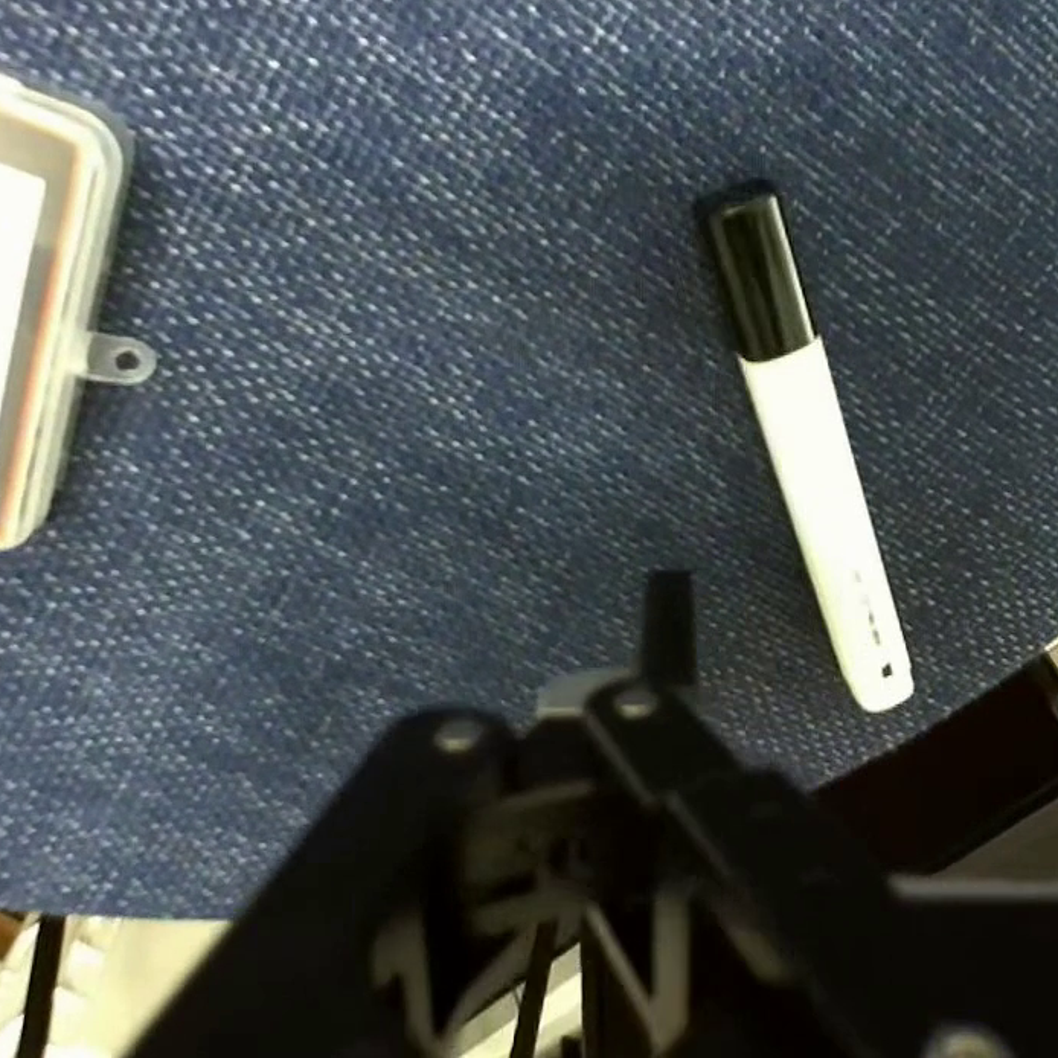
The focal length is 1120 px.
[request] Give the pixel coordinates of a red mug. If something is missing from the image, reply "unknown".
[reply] unknown
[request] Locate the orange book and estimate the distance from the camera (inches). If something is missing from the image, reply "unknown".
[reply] unknown
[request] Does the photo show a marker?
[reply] yes
